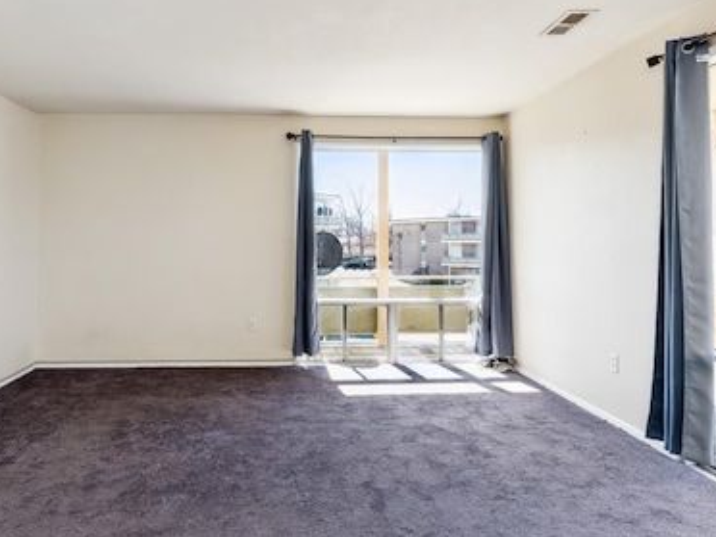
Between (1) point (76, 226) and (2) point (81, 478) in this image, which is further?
(1) point (76, 226)

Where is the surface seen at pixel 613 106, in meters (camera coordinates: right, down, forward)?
(1.70, -1.11, 3.52)

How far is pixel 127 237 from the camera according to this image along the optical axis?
460 cm

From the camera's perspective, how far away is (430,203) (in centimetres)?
527

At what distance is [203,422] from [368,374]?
5.88ft

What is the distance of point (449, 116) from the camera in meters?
5.11

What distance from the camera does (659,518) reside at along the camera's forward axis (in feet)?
8.07

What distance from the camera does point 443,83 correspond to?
13.2 feet

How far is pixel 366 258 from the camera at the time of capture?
5.21m

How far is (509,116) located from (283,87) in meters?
2.42

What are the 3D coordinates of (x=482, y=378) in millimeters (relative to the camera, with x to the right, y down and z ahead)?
(1088, 989, 4699)

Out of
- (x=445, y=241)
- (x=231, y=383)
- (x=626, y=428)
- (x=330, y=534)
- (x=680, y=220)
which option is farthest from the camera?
(x=445, y=241)

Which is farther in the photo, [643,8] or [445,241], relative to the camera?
[445,241]

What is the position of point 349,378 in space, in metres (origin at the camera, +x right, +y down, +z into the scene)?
(-0.12, 1.00, 4.57)

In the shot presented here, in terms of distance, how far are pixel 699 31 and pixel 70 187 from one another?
16.4 ft

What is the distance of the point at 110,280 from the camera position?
4.59 m

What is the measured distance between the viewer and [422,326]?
17.5 ft

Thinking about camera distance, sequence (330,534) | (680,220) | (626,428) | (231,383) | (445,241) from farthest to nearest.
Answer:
(445,241), (231,383), (626,428), (680,220), (330,534)

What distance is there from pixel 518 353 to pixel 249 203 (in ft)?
9.98

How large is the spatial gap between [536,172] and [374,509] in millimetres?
3343

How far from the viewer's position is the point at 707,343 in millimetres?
2825

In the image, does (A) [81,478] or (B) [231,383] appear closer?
(A) [81,478]

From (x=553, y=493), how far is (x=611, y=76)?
8.88 feet
